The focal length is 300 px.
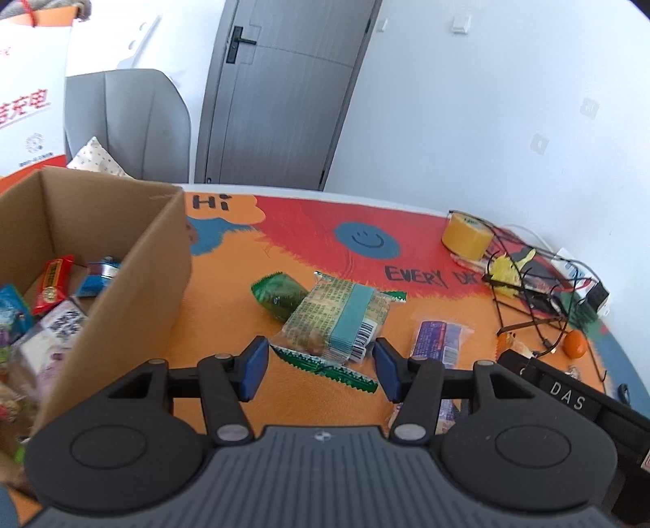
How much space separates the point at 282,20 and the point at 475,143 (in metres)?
1.27

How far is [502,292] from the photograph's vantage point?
39.1 cm

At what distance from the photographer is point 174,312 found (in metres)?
0.20

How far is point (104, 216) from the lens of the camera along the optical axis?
0.625 ft

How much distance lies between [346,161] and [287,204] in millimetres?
1427

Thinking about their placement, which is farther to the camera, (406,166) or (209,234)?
(406,166)

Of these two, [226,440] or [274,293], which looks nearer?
[226,440]

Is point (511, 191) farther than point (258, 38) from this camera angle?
No

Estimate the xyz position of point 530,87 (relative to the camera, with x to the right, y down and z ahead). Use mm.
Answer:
(612, -539, 598)

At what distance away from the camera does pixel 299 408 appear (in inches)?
7.61

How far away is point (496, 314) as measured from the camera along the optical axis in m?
0.35

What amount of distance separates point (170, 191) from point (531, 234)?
2.622ft

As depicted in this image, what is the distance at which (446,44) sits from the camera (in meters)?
0.88

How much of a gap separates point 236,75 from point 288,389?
172.6 cm

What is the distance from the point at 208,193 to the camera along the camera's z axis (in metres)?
0.40

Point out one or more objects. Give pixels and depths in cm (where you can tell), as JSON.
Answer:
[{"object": "shiny green pouch", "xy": [276, 294], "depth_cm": 23.1}, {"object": "grey panelled door", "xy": [280, 94], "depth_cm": 153.7}, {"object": "open corrugated cardboard box", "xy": [134, 293], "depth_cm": 12.8}, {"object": "crinkly clear cracker packet", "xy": [336, 320]}, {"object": "round table", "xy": [228, 345], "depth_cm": 21.9}, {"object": "flat purple wrapper", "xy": [439, 341], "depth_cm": 23.5}]

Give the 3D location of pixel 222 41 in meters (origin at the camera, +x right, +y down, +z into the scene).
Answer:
(-0.533, -1.251, 1.221)

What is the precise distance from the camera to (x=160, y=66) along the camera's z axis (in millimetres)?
1191
